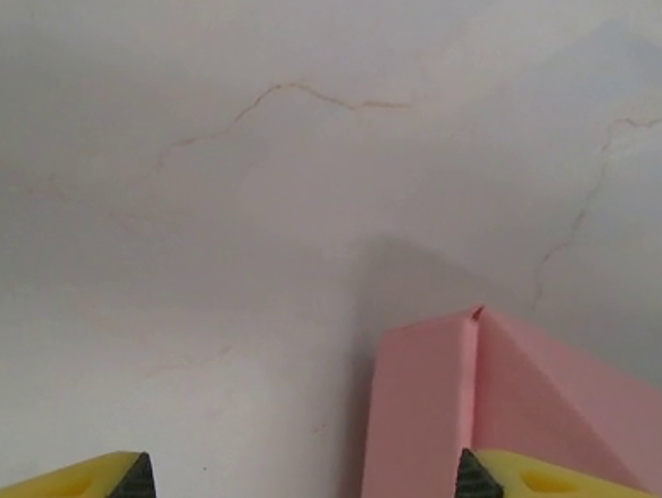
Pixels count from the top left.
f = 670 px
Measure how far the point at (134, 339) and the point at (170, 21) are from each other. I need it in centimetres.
I'd say 11.5 cm.

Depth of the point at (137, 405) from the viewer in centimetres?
The depth is 19.4 cm.

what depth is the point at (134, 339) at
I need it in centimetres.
Looks like 19.9 cm.

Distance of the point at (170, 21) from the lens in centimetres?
It's about 23.5 cm away.

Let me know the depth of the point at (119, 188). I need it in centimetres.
The point at (119, 188) sits about 20.8 cm away.

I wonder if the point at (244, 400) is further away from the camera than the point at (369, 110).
no

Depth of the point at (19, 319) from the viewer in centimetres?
About 18.1 cm.

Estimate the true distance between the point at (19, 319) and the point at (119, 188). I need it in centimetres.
Just about 5.1 cm.

